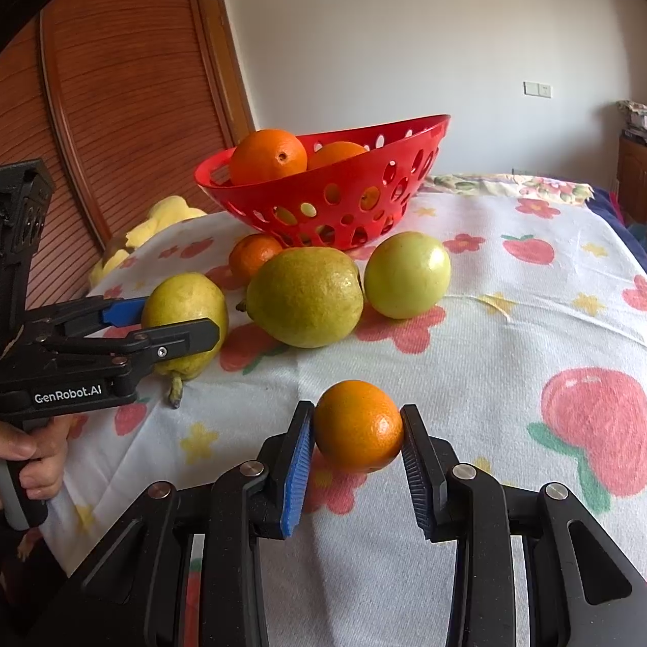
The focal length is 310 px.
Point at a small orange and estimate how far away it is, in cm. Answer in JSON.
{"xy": [358, 425], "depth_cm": 9.9}
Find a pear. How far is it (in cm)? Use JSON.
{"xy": [181, 303], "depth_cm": 15.9}
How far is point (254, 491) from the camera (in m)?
0.072
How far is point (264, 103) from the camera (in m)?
1.780
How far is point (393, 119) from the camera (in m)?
1.676
